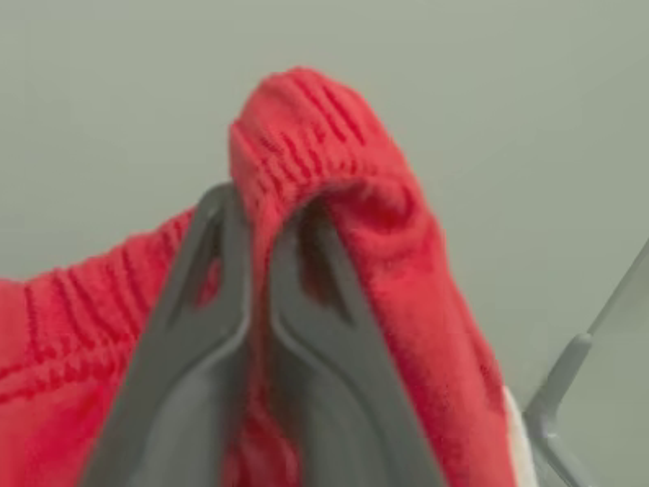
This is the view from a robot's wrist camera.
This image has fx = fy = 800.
**Question:** I'd like the distance from the camera to pixel (432,2).
A) 474mm B) 762mm C) 1225mm D) 295mm
**Answer:** B

**Question:** I'd like the distance from the camera to pixel (546,317).
A) 774mm B) 1178mm C) 1793mm
**Answer:** B

**Question:** I'd like the distance from the camera to pixel (232,79).
A) 715mm B) 1181mm
**Answer:** A

**Question:** I'd like the distance from the camera to pixel (458,165).
A) 545mm B) 918mm
**Answer:** B

**Question:** I'd like the distance from the camera to pixel (69,218).
A) 394mm B) 718mm
**Answer:** B

